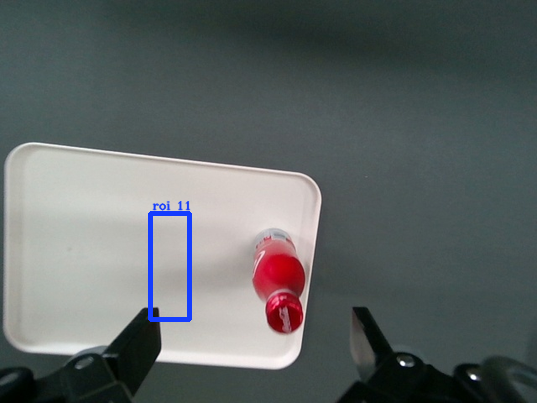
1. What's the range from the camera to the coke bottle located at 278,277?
28.0 cm
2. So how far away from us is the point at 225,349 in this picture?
43.9 cm
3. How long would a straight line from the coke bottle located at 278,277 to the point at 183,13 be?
32.5 cm
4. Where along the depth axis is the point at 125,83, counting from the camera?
38.5 cm
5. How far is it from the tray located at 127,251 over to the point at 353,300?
30.6 cm
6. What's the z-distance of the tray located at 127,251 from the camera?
41.1 cm
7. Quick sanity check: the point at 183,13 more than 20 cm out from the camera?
yep
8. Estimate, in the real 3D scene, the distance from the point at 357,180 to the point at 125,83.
31.0 cm
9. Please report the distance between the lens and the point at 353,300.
44.3 cm
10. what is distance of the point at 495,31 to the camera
40.9 cm
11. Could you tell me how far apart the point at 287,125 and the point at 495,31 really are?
29.2 cm
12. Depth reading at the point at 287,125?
40.6 cm
